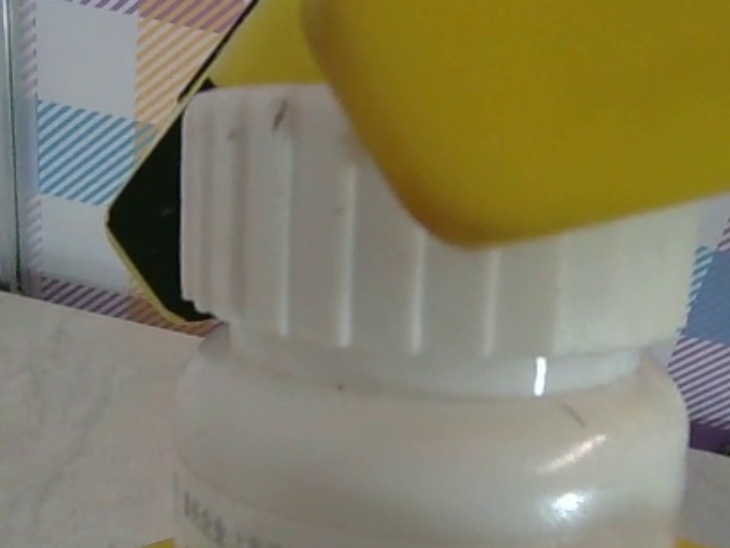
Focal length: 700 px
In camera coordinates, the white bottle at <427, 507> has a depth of 2 inches.
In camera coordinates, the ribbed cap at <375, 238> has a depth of 2 inches.
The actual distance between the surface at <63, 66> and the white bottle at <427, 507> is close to 26 inches.
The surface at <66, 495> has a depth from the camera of 17 inches.
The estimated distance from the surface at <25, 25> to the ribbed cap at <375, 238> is 26 inches.
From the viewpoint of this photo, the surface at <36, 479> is 18 inches away.
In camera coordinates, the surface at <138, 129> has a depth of 25 inches.
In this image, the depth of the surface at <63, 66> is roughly 25 inches.
